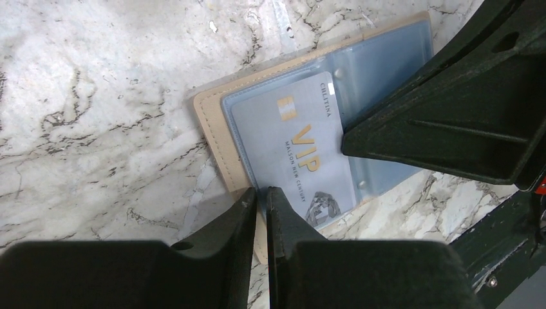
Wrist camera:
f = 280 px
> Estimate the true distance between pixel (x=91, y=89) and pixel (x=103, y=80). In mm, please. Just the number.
6
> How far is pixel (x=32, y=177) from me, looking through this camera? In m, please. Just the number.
0.111
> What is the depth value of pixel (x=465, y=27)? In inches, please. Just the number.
5.3
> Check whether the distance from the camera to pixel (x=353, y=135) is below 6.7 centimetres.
No
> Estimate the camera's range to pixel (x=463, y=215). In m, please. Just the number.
0.249
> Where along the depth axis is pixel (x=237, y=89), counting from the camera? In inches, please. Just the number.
5.3
